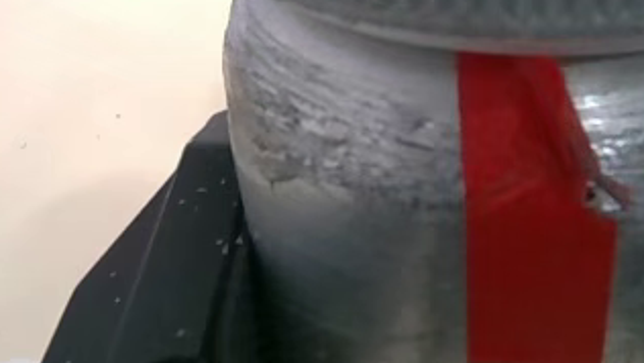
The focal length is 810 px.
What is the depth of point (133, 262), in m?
0.066
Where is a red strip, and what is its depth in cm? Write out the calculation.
Position in the image: (539, 249)
Edges: (468, 306), (609, 304)
Size in pixels = √((609 - 468)² + (306 - 304)²) = 141 px
Physical size ≈ 1.0 cm
Distance from the camera = focal length × physical size / size in pixels = 810 × 1.0 / 141 = 5.7 cm
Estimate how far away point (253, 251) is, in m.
0.069
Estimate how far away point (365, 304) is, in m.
0.060
